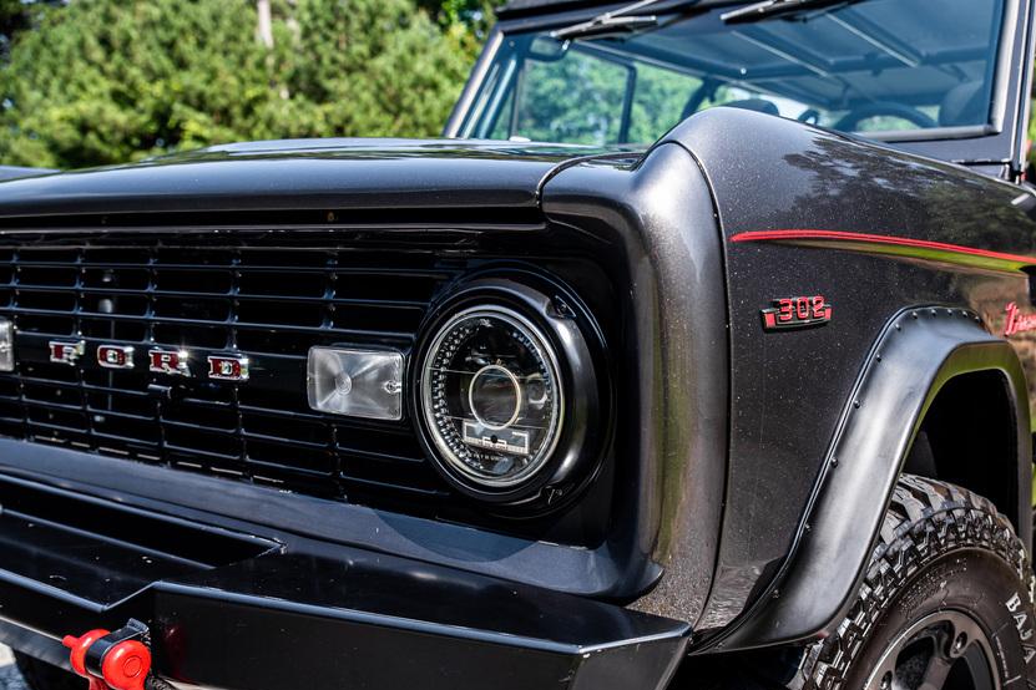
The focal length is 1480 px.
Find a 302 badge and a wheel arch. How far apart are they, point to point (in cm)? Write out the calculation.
302 badge: at (796, 313), depth ~ 177.7 cm
Wheel arch: at (879, 458), depth ~ 181.9 cm
Offset in the image plane ~ 20.6 cm
Depth offset = 181.9 - 177.7 = 4.2 cm
Total distance = sqrt(offset in the image plane**2 + depth offset**2) = sqrt(20.6**2 + 4.2**2) = 21.0 cm
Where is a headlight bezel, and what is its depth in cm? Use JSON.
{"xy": [567, 373], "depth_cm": 168.1}
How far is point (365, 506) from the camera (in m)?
1.905
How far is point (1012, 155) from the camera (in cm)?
249.5
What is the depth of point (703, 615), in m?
1.717
